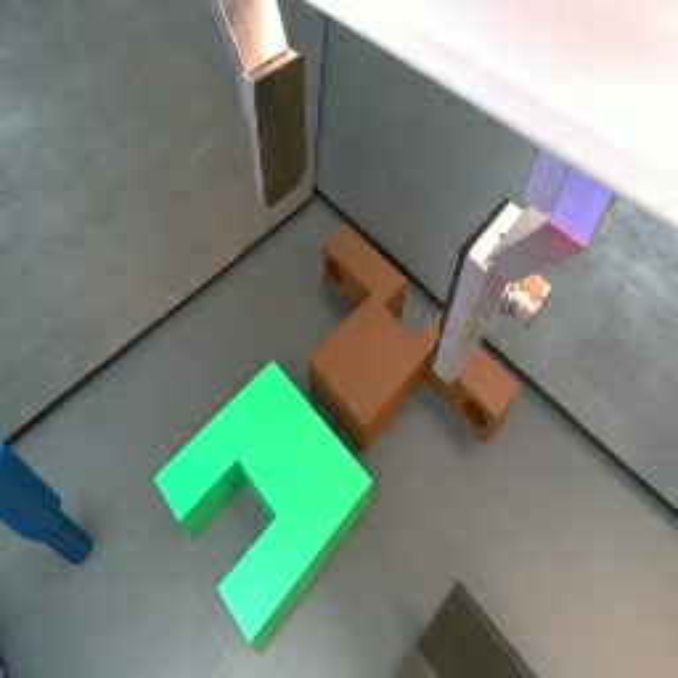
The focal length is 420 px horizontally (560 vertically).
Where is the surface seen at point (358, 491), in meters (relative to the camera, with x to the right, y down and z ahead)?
(0.018, 0.071, 0.262)

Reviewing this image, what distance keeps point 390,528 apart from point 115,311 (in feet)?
0.819

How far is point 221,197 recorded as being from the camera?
0.377 metres

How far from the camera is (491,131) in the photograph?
34.5cm

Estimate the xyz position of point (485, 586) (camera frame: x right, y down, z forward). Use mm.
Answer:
(99, 117, 263)

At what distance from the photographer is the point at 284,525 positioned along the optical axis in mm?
251

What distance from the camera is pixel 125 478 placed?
296 millimetres

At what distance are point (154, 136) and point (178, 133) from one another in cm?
2.0

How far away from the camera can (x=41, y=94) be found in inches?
11.75

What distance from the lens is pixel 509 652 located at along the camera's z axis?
0.213 m

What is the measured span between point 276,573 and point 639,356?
27.2 centimetres

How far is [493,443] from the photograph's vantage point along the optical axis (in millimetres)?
310

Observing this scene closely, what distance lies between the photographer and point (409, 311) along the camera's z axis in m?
0.369

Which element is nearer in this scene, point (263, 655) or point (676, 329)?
point (263, 655)

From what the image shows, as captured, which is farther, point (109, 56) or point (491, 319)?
point (109, 56)

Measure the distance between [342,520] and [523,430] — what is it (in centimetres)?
15.5

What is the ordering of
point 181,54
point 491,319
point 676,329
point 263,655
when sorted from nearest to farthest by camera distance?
point 491,319 < point 263,655 < point 676,329 < point 181,54

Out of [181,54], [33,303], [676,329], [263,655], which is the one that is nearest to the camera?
[263,655]

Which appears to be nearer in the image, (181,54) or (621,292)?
(621,292)

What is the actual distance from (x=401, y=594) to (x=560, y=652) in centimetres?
9.6

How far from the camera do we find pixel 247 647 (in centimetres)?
24.7

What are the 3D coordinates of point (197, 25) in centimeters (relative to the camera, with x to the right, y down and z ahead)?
(-11.6, -20.6, 35.7)

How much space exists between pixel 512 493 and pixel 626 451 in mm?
86
